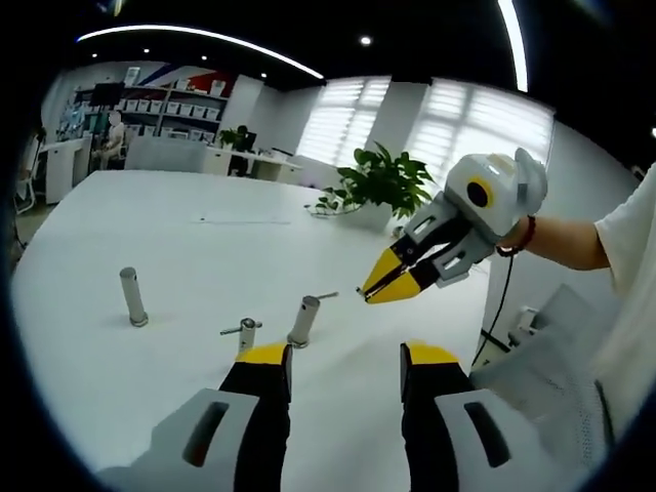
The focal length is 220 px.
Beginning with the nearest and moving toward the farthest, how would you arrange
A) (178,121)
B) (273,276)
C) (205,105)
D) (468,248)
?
(468,248)
(273,276)
(178,121)
(205,105)

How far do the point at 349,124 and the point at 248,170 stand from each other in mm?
2086

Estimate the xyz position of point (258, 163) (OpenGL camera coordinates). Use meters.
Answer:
(-1.524, 1.571, -3.508)

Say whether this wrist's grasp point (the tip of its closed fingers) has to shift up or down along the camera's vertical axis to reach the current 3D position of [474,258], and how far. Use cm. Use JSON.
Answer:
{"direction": "up", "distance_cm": 5.1}

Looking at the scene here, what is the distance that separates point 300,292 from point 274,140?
5221 millimetres

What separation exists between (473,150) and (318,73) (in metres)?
3.104

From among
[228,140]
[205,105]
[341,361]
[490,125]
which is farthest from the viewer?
[205,105]

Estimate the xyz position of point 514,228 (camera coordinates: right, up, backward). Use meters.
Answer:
(0.176, 0.023, -0.172)

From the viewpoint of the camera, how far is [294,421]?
145mm

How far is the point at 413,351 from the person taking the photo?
0.092 metres

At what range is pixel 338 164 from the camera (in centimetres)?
330.1

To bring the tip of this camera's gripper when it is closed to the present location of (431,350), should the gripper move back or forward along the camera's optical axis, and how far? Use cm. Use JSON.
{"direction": "back", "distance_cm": 2.4}

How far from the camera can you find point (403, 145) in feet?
8.133

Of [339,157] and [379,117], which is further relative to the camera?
[339,157]

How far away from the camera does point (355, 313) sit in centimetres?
33.7

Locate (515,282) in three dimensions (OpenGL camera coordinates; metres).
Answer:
(1.764, -0.331, -1.691)

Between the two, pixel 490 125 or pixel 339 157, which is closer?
pixel 490 125

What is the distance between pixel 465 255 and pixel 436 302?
34.2cm

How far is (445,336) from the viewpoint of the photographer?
0.353 m

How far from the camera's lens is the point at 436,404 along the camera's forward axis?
2.11 inches

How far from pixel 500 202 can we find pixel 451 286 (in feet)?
1.851

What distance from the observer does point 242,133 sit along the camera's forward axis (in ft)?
9.251

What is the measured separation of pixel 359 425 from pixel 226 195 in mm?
740

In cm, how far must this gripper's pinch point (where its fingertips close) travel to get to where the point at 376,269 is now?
9.3

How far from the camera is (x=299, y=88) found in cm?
400.3

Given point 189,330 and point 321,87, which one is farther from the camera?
point 321,87

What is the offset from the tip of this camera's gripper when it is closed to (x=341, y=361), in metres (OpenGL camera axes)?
(-0.005, -0.075, -0.121)
